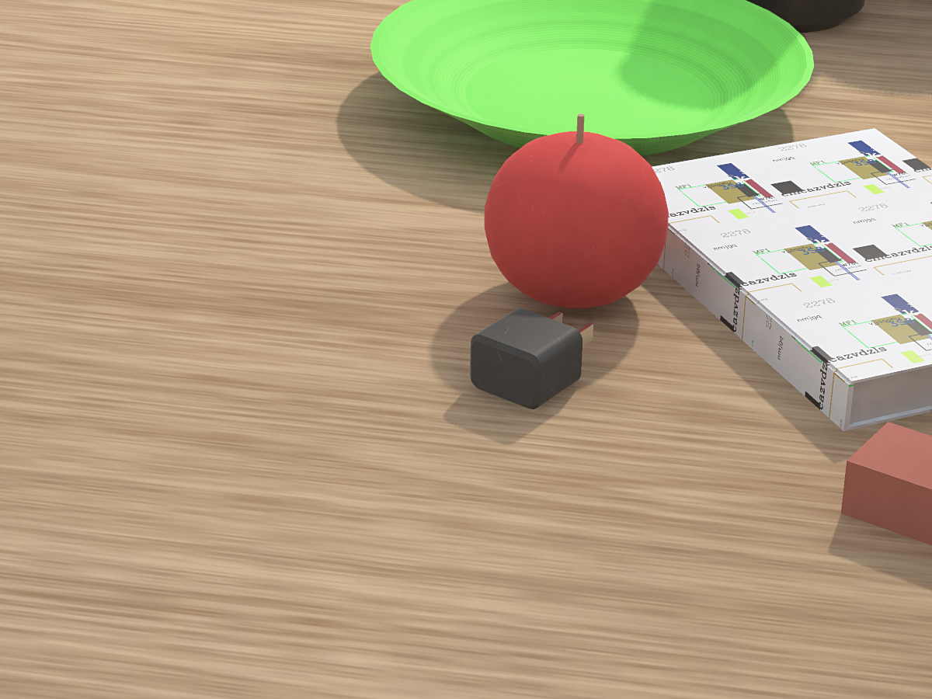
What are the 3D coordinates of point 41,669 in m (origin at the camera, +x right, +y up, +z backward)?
(-0.117, -0.089, -0.691)

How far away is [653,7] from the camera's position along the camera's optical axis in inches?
43.23

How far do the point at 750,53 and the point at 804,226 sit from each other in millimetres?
174

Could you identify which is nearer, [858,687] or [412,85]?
[858,687]

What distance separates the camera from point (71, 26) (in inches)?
43.68

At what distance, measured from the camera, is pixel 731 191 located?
0.929 m

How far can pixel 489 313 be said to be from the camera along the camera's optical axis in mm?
880

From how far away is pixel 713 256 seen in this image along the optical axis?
881 mm

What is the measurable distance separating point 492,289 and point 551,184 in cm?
6.0

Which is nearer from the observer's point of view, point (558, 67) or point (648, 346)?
point (648, 346)

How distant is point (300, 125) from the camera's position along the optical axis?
102.0 cm

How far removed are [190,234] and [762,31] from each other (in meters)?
0.282

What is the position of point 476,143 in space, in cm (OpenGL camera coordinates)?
(0.4, 8.3, -100.8)

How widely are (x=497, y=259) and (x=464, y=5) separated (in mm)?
247

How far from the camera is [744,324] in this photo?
86.3 centimetres

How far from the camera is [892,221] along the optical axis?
0.909 m

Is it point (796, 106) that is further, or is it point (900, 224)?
point (796, 106)

